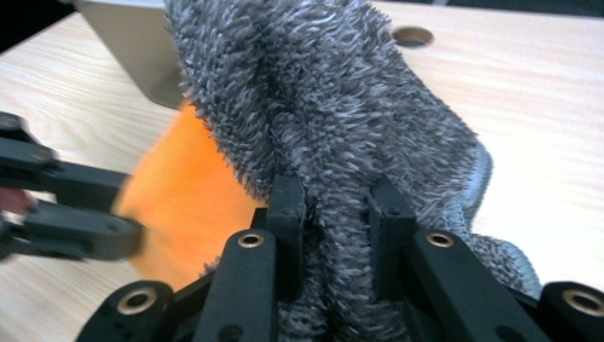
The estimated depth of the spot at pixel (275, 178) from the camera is 9.3 cm.
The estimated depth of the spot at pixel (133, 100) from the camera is 34.6 cm.
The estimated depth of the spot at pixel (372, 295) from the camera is 8.1 cm.
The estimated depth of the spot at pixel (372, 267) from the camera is 8.2 cm.
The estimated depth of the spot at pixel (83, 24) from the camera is 48.9 cm.
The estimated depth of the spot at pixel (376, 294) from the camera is 8.0 cm.
